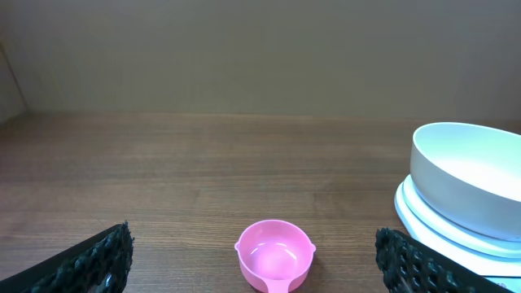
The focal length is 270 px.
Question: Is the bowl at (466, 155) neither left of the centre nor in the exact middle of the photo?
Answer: yes

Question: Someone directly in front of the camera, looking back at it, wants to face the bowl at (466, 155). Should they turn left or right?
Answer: left

